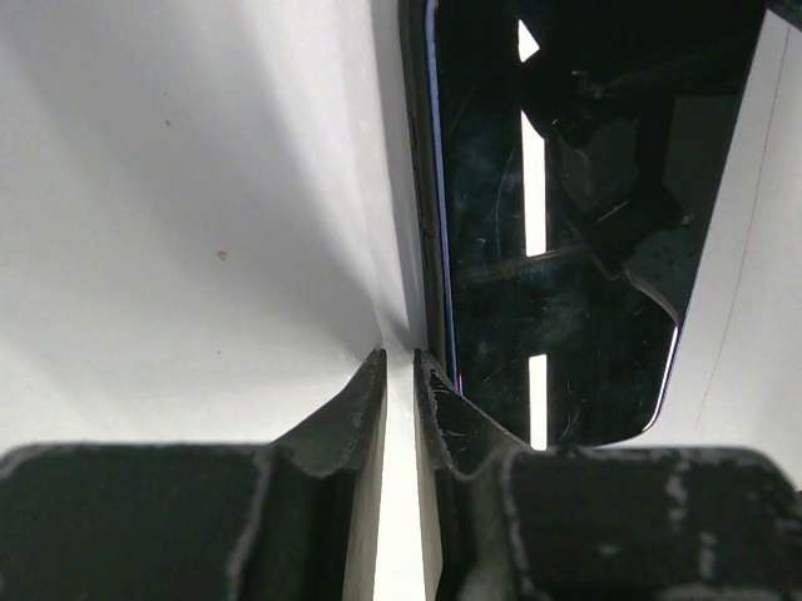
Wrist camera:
Ignoring sideways offset, the black phone is ahead of the fingertips along the gripper's axis by 25 mm.
Compared with the fingertips, the black phone sits off to the side by 41 mm to the right.
